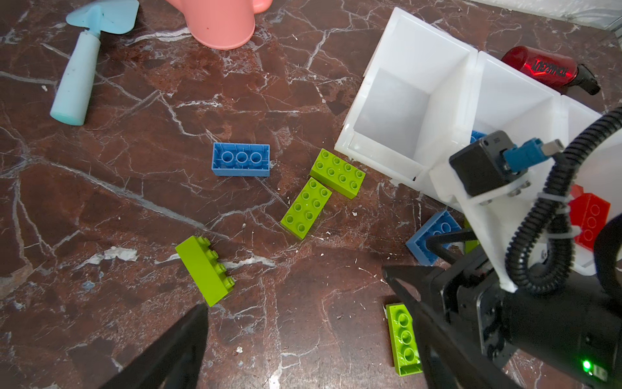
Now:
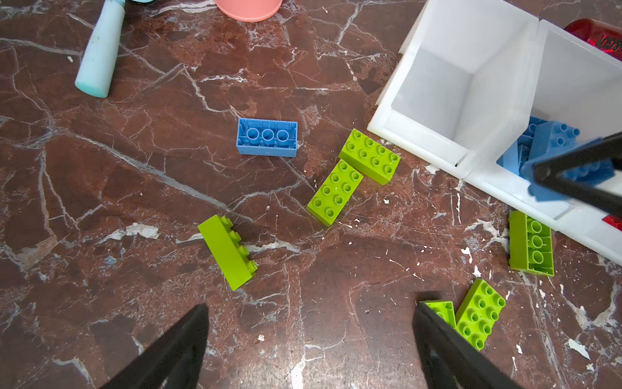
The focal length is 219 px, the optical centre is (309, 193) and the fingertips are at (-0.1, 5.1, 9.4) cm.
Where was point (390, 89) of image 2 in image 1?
[352, 113]
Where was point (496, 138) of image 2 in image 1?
[443, 156]
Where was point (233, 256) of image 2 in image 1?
[209, 274]
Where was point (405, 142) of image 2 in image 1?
[368, 160]
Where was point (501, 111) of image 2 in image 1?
[448, 132]
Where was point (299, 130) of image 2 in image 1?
[271, 151]
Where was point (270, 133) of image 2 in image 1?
[244, 156]
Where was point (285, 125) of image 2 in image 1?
[258, 148]
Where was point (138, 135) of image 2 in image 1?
[115, 161]
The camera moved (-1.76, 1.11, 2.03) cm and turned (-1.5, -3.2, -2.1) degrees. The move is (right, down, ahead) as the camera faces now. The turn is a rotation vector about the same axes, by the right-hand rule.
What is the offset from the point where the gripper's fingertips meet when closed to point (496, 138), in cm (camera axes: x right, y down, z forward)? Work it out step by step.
Match in image 1: (443, 156)
Lens distortion: small
With the camera's turn undone = (443, 156) rotated by (1.5, 3.2, 2.1) degrees = (463, 154)
Parallax in x = 463 - 496 = -33 px
Pixels from centre = 463 - 309 = 154 px
Depth = (focal length * move right - pixels from centre * move ahead) / parallax = (219 * (-1.76) - 154 * 2.03) / (-33) = (-385.44 - 312.62) / (-33) = -698.06 / (-33) = 21.2 cm
Right of the camera ~ 18.1 cm
Down from the camera ~ -5.0 cm
From the fingertips = (right, down, depth) - fingertips = (18.1, -5.0, 21.2) - (-0.1, 5.1, 9.4) = (18.2, -10.1, 11.8) cm
Is that point where the fingertips would close? no
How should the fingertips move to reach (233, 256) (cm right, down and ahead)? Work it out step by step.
Match in image 1: (209, 274)
Lens distortion: small
With the camera's turn undone = (209, 274) rotated by (1.5, 3.2, 2.1) degrees = (222, 262)
Parallax in x = 222 - 233 = -11 px
Pixels from centre = 222 - 309 = -87 px
Depth = (focal length * move right - pixels from centre * move ahead) / parallax = (219 * (-1.76) - (-87) * 2.03) / (-11) = (-385.44 - (-176.61)) / (-11) = -208.83 / (-11) = 19.0 cm
Right of the camera ~ -6.6 cm
Down from the camera ~ 5.1 cm
From the fingertips = (right, down, depth) - fingertips = (-6.6, 5.1, 19.0) - (-0.1, 5.1, 9.4) = (-6.5, 0.0, 9.6) cm
Is that point where the fingertips would close? no
